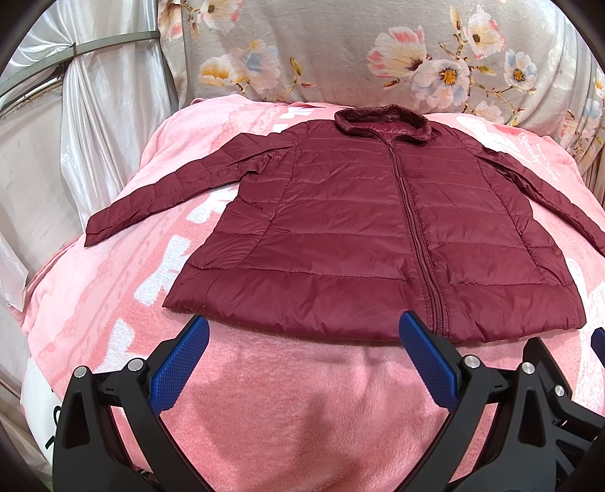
The camera's distance to the point at [204, 229] comes out to 32.2 cm.
Measured from the camera, the farther of the dark red puffer jacket at pixel [363, 234] and the pink blanket at pixel [287, 408] is the dark red puffer jacket.
The distance from the camera to the point at [292, 205] is 30.5 cm.
The distance from the camera to the point at [253, 266] exceeds that to the point at [238, 433] by 9.0 cm.
The direct distance between the point at [409, 383] and the dark red puffer jacket at pixel [363, 234] works out to 15.7 cm.
The nearer to the camera, of the point at [376, 237] and the point at [474, 293], is the point at [474, 293].
The distance of the point at [238, 433] from the pink blanket at pixel [287, 408] is about 4.7 cm.
The point at [409, 383] has a depth from the camera of 15.1 cm.
